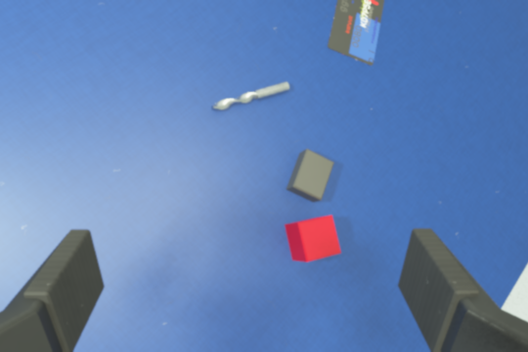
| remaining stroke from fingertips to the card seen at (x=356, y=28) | 32.0 centimetres |
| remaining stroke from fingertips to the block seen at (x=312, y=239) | 14.5 centimetres |
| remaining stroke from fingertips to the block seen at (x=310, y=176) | 18.9 centimetres |
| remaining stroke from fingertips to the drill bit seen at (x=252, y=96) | 23.4 centimetres |
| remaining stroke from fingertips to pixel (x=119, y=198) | 15.7 centimetres |
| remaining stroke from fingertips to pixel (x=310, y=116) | 24.5 centimetres |
